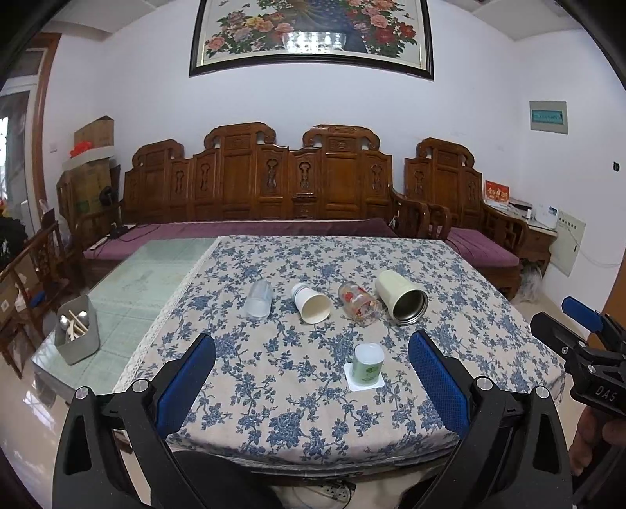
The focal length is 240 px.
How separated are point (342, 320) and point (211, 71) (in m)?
1.876

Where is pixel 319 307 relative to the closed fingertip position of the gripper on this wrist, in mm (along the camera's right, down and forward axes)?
(13, 54, 378)

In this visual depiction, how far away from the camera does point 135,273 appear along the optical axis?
0.674 meters

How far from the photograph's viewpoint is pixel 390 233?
1367 mm

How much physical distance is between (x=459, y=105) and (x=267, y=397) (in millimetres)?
2142

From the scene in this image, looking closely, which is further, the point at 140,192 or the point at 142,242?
the point at 140,192

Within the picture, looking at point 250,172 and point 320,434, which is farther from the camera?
point 250,172

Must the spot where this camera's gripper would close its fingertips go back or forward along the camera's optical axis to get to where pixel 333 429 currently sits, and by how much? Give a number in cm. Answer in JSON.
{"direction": "forward", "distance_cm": 16.1}

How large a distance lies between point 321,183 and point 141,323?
1363 millimetres

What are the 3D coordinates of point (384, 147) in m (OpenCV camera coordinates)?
(0.502, -0.834, 1.501)

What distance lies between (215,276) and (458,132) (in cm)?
192.2

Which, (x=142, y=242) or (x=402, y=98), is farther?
(x=402, y=98)

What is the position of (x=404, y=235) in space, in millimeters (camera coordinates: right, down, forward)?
(516, -172, 1278)

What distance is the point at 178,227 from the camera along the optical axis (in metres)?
1.446

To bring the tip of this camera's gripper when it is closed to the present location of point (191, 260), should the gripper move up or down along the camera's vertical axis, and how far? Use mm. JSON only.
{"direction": "up", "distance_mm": 53}

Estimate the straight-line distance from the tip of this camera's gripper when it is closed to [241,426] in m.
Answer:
0.277

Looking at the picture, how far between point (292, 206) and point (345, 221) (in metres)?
0.369

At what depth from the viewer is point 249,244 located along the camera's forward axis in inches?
35.01

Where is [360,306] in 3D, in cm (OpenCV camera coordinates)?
(9.8, 8.2, 48.0)

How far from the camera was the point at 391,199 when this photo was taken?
1517 millimetres

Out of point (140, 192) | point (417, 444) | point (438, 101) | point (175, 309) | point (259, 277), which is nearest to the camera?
point (417, 444)

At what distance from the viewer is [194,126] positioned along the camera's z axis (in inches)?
55.33

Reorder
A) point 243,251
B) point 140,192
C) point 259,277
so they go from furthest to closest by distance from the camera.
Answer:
point 140,192, point 243,251, point 259,277

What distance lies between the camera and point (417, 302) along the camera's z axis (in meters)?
0.518

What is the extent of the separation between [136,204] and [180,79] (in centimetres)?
107.3

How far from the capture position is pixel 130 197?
1518 millimetres

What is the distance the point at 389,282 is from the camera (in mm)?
537
